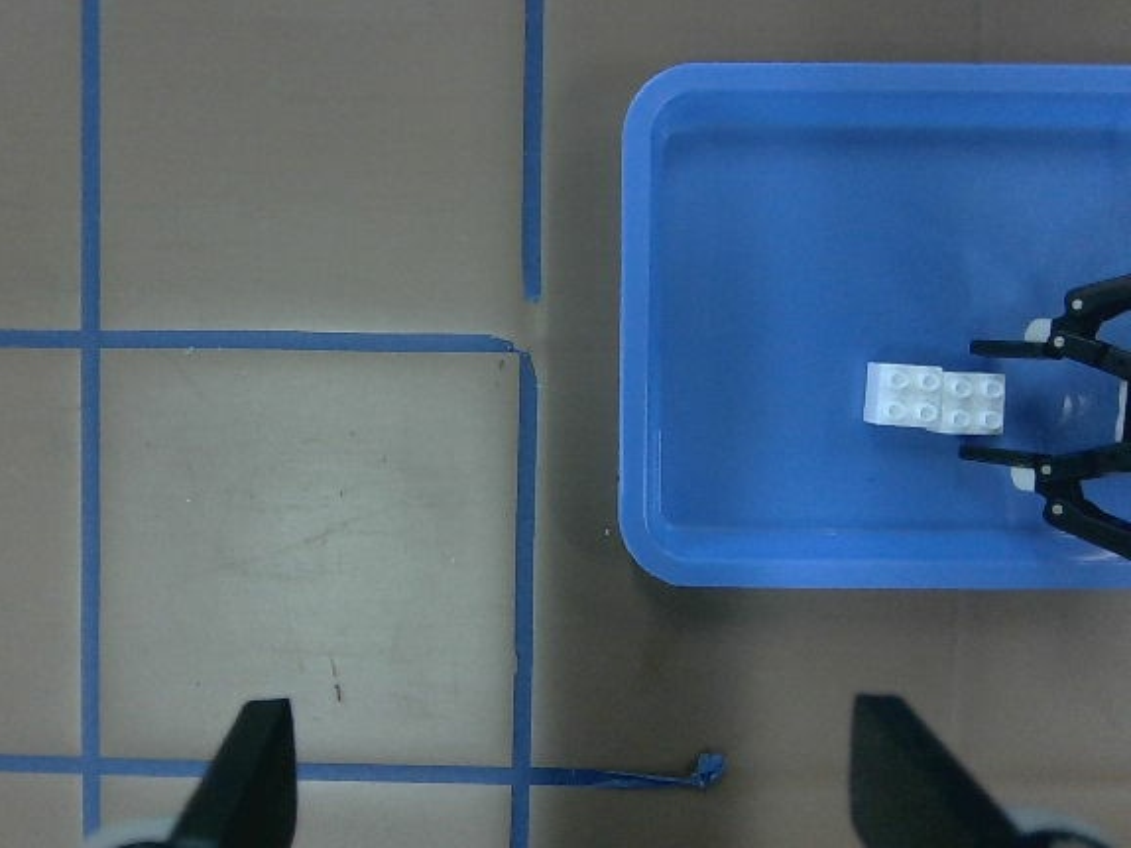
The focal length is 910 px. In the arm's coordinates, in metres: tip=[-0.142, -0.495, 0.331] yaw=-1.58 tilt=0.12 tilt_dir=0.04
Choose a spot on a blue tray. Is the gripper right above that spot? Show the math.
Blue tray: pixel (831, 217)
Going straight down, the gripper lands at: (539, 484)
Gap right in the image ≈ 0.161 m
Gap up in the image ≈ 0.142 m
Image right, in the arm's axes = (cos(yaw), sin(yaw)) = (cos(-1.58), sin(-1.58)) = (-0.009, -1.000)
Image up, in the arm's axes = (-sin(yaw), cos(yaw)) = (1.000, -0.009)
Move = gap right · image right + gap up · image up = 0.161 · (-0.009, -1.000) + 0.142 · (1.000, -0.009) = (0.141, -0.162) m
Target = tip + move = (-0.142, -0.495) + (0.141, -0.162) = (-0.001, -0.657) m
Length of the move = √(0.141² + (-0.162)²) = 0.215 m
Lined up (within 0.02 m)? 0.215 ≥ 0.02, so no
